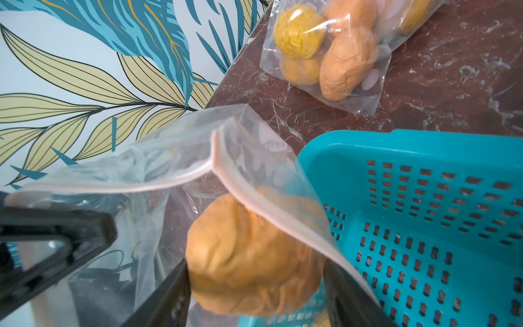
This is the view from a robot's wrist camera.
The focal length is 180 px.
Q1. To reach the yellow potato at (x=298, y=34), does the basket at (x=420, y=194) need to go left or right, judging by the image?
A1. Left.

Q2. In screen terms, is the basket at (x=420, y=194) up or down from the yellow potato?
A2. Down.

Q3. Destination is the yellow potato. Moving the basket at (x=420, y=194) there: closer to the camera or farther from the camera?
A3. Farther.

